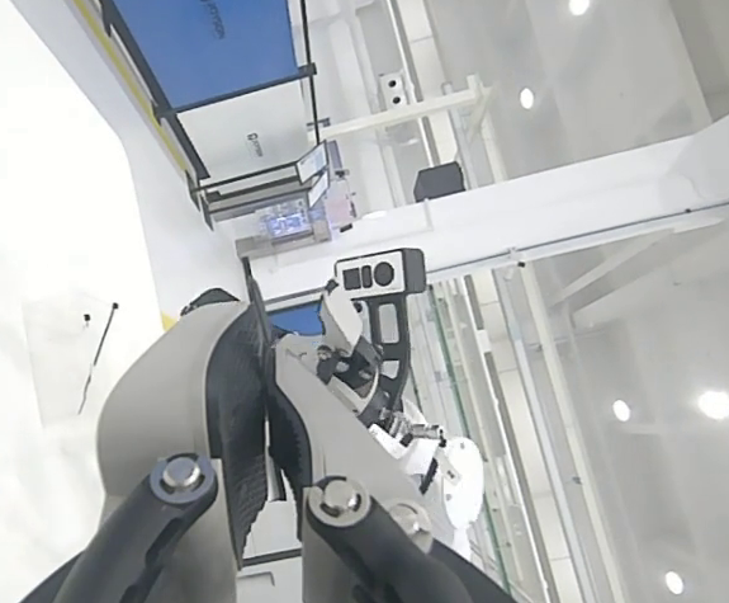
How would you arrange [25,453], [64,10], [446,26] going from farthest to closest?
[446,26], [64,10], [25,453]

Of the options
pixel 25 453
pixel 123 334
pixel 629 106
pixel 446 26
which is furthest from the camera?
pixel 446 26

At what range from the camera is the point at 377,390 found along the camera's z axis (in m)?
0.40

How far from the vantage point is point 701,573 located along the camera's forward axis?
459.1 cm

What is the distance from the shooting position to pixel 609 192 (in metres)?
4.23

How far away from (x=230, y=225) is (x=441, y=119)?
2566 millimetres

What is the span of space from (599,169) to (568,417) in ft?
7.55

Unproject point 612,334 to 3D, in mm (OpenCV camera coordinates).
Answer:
(2039, 305, 5235)

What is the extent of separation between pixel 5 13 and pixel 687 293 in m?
4.82

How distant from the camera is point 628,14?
445.2 centimetres

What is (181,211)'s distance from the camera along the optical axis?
3.42m

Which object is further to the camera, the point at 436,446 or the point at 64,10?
the point at 64,10

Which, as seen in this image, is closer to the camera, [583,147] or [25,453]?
[25,453]

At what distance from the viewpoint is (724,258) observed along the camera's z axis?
4.30 m

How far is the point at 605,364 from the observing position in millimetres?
5333

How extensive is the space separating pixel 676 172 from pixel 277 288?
2.79 m

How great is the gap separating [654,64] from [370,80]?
2.43m

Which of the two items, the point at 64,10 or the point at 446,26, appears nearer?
the point at 64,10

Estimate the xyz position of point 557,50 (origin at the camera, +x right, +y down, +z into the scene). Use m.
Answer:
(1.477, -1.981, 5.075)

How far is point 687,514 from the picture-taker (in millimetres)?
4663

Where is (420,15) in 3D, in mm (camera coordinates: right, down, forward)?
(492, -2795, 6062)

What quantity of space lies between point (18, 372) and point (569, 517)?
5734 millimetres

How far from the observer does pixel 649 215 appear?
13.761 ft
